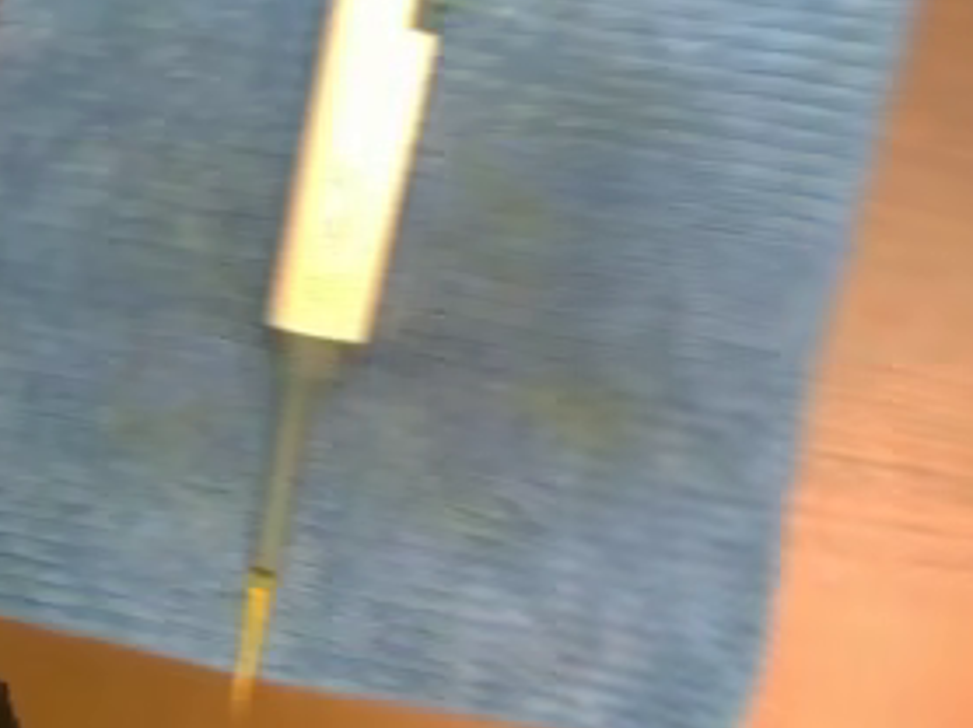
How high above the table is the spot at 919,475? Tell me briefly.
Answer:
It's 0.0 cm up.
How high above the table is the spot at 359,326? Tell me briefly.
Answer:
Its height is 1.7 cm.
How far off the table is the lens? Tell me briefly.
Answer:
It's 37.6 cm up.
